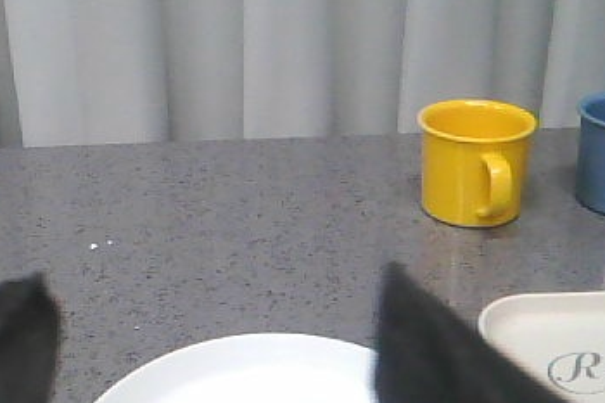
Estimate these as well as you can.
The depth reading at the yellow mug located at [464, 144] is fifty-five centimetres.
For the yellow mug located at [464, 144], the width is seven centimetres.
